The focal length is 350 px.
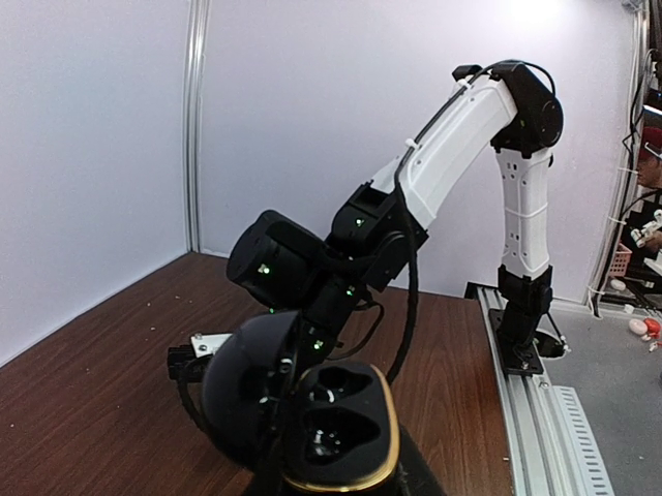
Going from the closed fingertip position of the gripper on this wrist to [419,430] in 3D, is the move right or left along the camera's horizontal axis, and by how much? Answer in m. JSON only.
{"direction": "right", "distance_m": 0.093}

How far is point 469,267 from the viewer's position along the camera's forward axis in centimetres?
75.6

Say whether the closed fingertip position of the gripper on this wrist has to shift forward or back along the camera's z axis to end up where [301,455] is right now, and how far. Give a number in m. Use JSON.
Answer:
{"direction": "back", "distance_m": 0.033}

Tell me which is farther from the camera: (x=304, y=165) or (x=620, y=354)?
(x=304, y=165)

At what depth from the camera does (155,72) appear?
62.8cm

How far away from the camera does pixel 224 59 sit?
72.1cm

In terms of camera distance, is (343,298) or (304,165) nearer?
(343,298)

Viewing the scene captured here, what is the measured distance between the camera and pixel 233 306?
0.60 meters

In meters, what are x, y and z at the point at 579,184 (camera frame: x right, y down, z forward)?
(0.512, -0.159, 0.612)

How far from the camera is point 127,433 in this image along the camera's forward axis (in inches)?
12.22

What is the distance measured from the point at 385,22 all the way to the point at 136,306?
2.468ft

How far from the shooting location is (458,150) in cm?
31.3

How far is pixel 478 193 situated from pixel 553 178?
17.2 cm

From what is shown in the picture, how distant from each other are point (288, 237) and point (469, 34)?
2.012ft

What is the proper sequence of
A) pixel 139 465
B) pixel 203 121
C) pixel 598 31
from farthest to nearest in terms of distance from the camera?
pixel 203 121
pixel 598 31
pixel 139 465

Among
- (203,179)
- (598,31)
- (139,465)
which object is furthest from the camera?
(203,179)

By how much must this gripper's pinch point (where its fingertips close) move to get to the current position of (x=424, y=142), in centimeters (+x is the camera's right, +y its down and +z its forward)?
(7.9, -16.4, 21.8)

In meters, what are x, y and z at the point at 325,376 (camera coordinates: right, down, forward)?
(-0.004, 0.029, 0.082)

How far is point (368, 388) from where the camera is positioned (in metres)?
0.08

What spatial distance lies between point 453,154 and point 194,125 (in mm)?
710

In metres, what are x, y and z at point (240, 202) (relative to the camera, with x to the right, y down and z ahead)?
(-0.246, -0.141, 0.834)

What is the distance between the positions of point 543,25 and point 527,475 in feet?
2.58

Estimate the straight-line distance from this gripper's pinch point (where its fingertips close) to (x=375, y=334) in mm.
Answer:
481

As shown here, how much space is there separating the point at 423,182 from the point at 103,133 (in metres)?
0.60

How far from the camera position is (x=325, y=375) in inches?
3.22

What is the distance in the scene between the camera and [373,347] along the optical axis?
1.732ft
